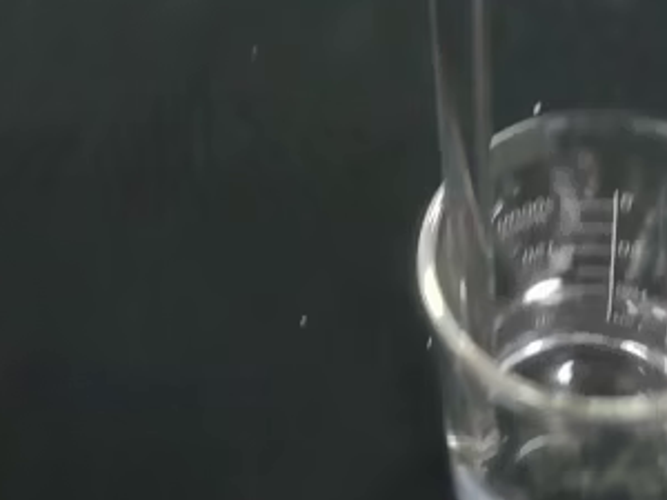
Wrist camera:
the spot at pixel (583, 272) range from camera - 313 mm
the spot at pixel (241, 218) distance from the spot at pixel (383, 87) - 62 mm
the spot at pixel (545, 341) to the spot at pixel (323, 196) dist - 91 mm
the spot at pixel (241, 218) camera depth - 395 mm
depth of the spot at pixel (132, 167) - 410 mm
